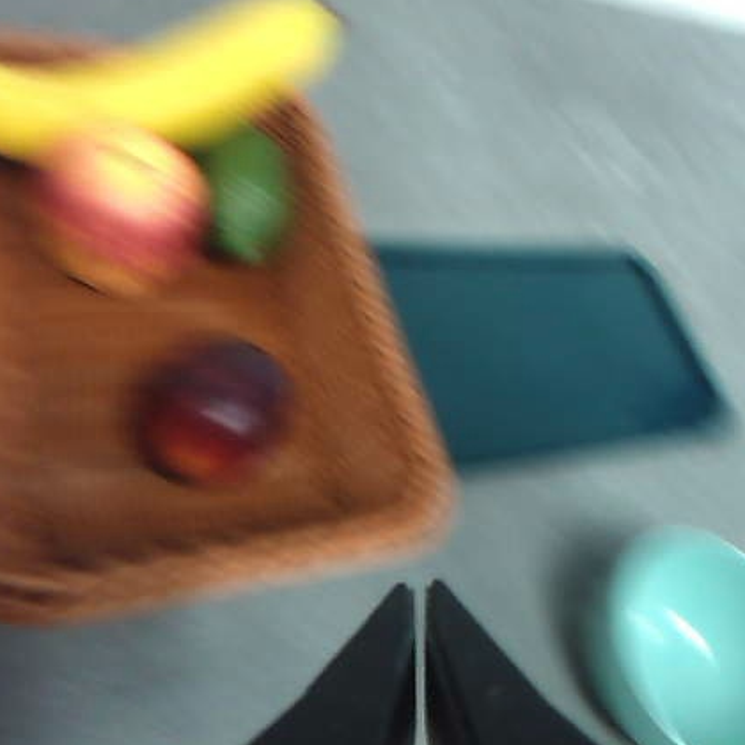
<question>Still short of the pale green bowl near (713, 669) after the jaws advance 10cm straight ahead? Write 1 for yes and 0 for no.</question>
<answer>1</answer>
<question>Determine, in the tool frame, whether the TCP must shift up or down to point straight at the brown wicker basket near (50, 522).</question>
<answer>Down.</answer>
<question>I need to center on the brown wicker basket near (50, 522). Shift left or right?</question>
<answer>Left.</answer>
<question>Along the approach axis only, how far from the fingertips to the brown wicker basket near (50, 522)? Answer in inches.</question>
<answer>Around 7.6in.</answer>
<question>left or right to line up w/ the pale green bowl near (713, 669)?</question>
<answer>Right.</answer>
